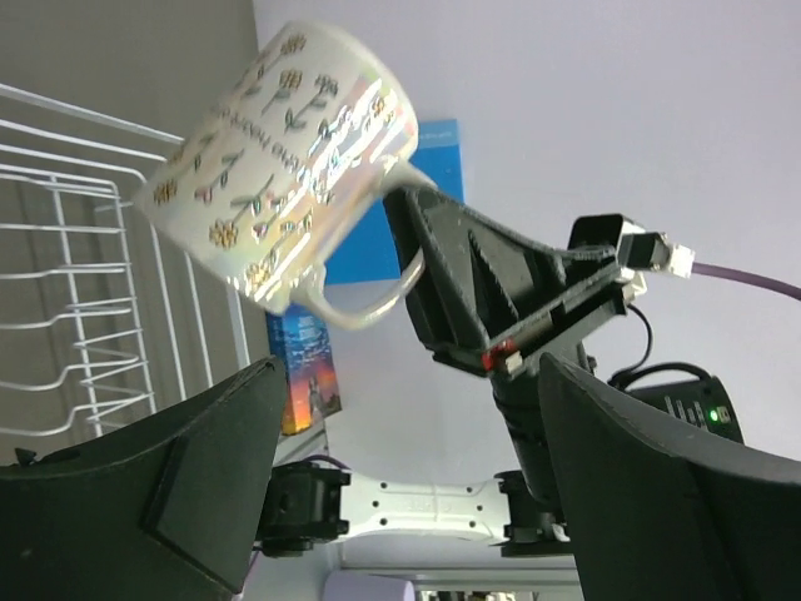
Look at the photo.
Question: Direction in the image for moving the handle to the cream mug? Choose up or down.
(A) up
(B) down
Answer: (A) up

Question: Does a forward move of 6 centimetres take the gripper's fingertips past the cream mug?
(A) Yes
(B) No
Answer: (B) No

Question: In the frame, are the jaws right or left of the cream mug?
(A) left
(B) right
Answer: (B) right

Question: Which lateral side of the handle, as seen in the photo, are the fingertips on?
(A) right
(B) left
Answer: (A) right

